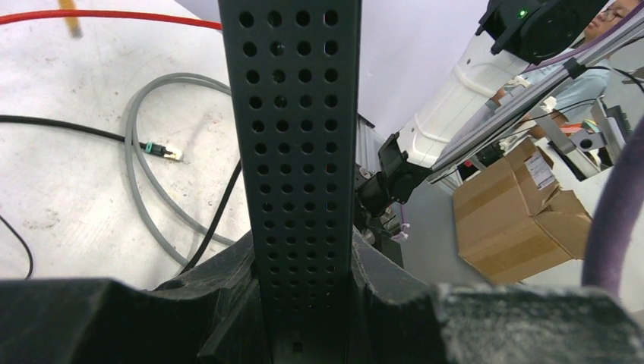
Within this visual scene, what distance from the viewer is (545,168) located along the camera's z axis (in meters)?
0.688

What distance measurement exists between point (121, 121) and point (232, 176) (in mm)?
149

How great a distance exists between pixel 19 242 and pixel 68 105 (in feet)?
0.559

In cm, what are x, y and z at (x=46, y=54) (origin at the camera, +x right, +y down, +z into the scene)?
(-32.2, -15.6, 38.3)

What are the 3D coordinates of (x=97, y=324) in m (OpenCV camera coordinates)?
(-0.022, 0.014, 0.032)

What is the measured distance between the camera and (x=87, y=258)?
0.291 metres

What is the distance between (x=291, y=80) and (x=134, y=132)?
390 mm

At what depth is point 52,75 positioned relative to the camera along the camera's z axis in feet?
1.220

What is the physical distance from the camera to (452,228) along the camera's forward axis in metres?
0.821

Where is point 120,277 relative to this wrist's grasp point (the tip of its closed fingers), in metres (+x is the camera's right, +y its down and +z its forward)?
(-0.179, 0.067, 0.150)

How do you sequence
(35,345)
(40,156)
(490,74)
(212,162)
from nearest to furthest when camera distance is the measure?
(35,345) < (40,156) < (490,74) < (212,162)

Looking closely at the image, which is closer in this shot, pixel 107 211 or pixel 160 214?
pixel 107 211

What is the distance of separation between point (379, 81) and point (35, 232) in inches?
27.00

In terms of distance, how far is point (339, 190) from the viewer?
0.082 meters

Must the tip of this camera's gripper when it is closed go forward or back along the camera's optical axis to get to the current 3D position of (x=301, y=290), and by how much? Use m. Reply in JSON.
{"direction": "back", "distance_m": 0.058}

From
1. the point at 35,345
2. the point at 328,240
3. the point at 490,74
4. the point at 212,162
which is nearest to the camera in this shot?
the point at 35,345

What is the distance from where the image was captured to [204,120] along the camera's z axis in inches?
19.11

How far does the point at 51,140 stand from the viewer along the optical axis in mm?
329

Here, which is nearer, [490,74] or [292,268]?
[292,268]

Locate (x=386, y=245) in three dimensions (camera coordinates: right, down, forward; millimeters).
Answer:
(118, 106, 588)

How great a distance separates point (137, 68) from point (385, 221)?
47.6 centimetres

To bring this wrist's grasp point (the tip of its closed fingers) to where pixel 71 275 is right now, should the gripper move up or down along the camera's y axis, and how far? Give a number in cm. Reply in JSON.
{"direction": "down", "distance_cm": 6.0}

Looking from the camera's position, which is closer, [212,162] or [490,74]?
[490,74]

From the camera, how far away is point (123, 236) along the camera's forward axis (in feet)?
1.055

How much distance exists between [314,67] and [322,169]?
0.024 metres

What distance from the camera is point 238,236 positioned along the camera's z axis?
40.7 cm

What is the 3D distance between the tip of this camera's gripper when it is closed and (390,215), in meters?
0.516
